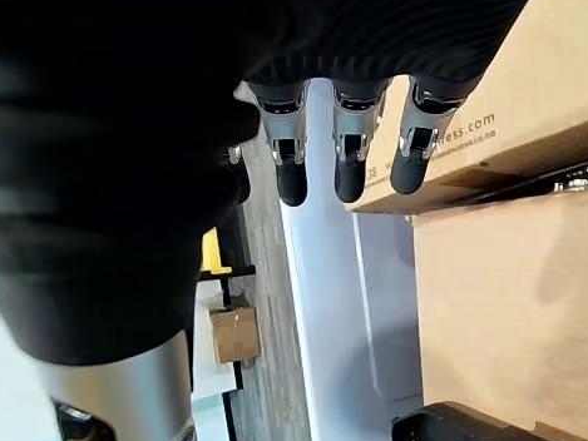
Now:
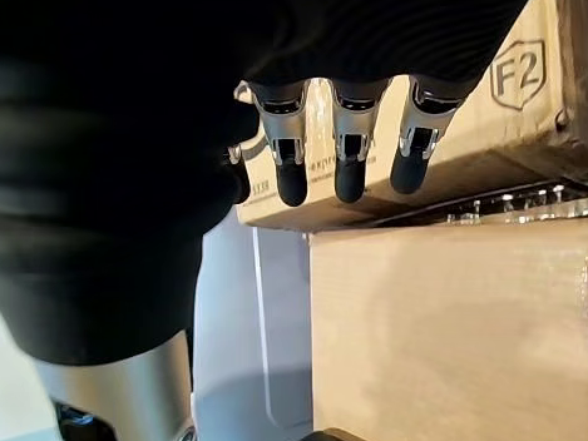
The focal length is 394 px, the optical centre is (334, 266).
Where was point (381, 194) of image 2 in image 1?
[498, 167]
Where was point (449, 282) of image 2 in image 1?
[575, 248]
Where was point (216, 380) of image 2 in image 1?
[324, 359]
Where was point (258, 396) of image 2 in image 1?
[367, 372]
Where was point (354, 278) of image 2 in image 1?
[464, 253]
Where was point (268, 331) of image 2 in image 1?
[372, 311]
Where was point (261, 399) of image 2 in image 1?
[369, 374]
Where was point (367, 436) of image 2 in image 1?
[485, 405]
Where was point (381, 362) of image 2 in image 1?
[499, 332]
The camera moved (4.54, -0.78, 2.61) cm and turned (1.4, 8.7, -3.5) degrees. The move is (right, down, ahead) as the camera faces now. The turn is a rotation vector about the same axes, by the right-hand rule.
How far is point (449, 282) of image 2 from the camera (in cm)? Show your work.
Match in image 1: (575, 248)
Lens distortion: small
Corrected for the turn = (575, 248) rotated by (-1.4, -8.7, 3.5) degrees = (500, 271)
Parallax in x = 500 − 449 = 51 px
Pixels from centre = 500 − 334 = 166 px
Depth = (focal length × move right − pixels from centre × move ahead) / parallax = (394 × 4.54 − 166 × 2.61) / 51 = (1788.76 − 433.26) / 51 = 1355.5 / 51 = 26.6 cm
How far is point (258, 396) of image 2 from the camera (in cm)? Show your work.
Match in image 1: (367, 372)
Lens distortion: small
Corrected for the turn = (367, 372) rotated by (-1.4, -8.7, 3.5) degrees = (300, 382)
Parallax in x = 300 − 258 = 42 px
Pixels from centre = 300 − 334 = -34 px
Depth = (focal length × move right − pixels from centre × move ahead) / parallax = (394 × 4.54 − (-34) × 2.61) / 42 = (1788.76 − (-88.74)) / 42 = 1877.5 / 42 = 44.7 cm
